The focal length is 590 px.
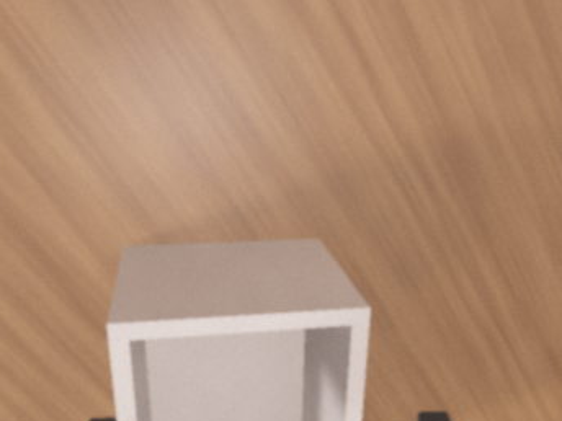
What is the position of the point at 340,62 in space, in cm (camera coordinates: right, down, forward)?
(1.8, -4.4, 18.5)

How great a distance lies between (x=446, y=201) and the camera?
20.3cm

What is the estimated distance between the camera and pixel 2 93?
17.1cm

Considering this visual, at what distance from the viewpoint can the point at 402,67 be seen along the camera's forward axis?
189 mm

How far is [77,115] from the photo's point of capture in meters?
0.176

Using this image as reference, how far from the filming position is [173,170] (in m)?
0.185

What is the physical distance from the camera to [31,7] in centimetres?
16.7

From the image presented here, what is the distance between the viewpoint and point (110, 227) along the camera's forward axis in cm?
18.6

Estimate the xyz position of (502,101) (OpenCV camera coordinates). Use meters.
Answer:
(0.073, -0.035, 0.197)

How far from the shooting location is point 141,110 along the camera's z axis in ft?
0.586

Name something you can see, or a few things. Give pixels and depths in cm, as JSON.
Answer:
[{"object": "bin", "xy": [237, 420], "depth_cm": 20.9}]
